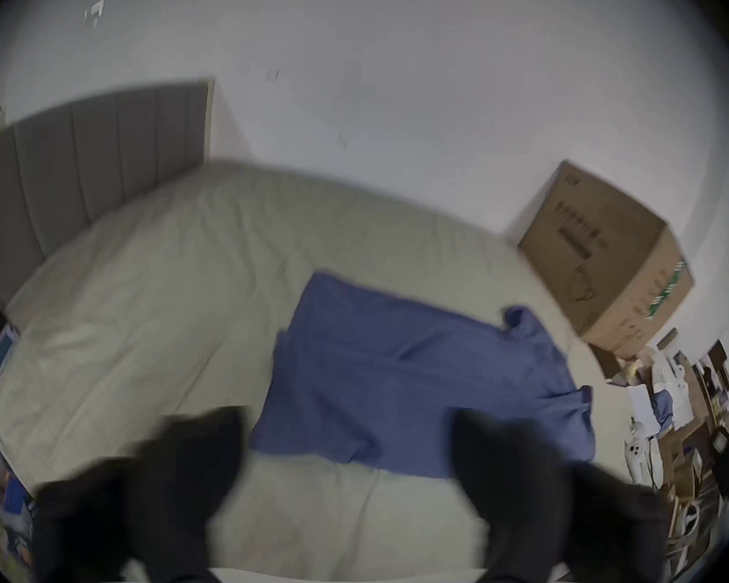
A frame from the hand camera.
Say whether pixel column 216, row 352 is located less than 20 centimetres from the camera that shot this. no
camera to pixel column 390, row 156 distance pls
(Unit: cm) 91.5 centimetres
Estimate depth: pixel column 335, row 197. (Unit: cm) 78.1 centimetres
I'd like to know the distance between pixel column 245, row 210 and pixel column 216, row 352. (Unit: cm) 41.3 centimetres
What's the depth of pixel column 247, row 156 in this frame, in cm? 91.0 centimetres
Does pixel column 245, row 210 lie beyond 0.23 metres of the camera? yes
